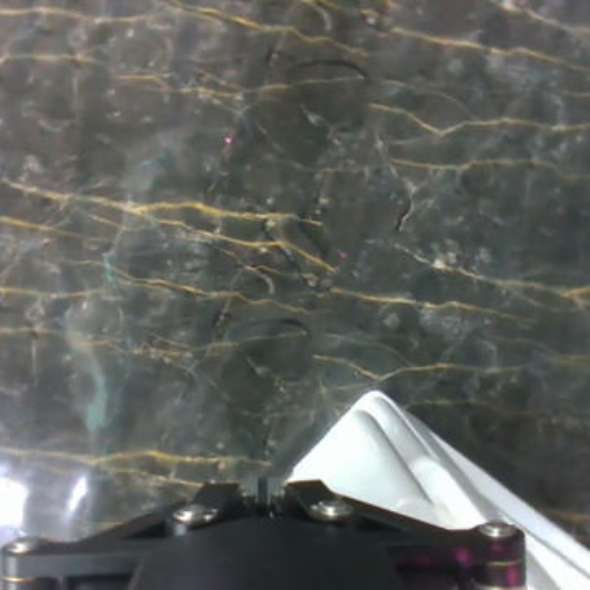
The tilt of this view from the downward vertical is 15 degrees.
